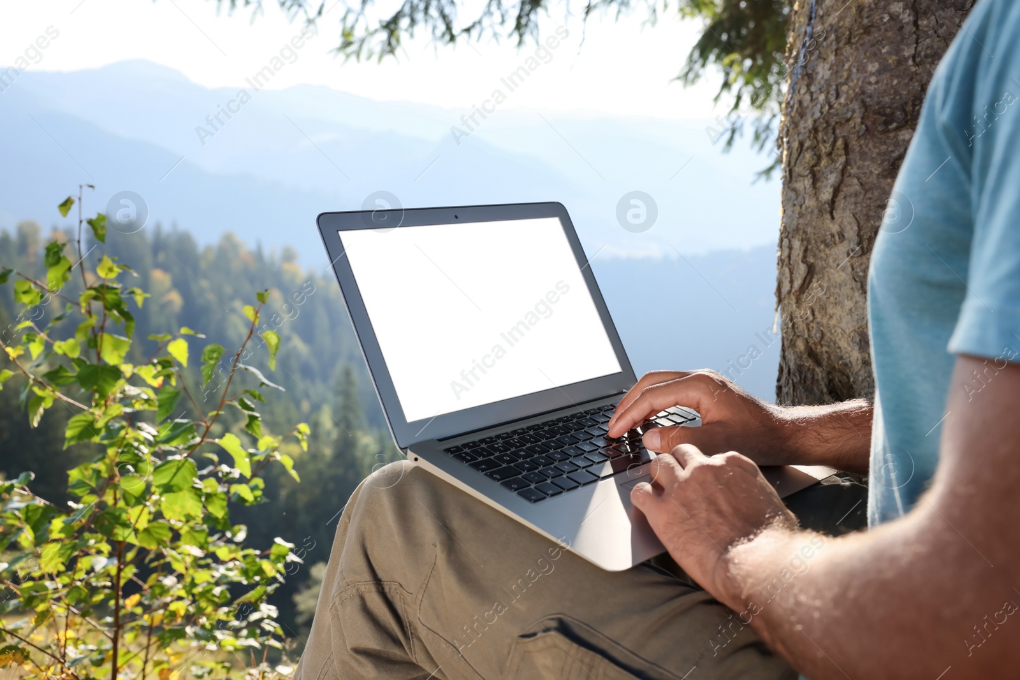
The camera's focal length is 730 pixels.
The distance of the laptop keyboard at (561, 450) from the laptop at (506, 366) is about 4.3 inches.
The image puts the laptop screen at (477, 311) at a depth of 25.8 inches.
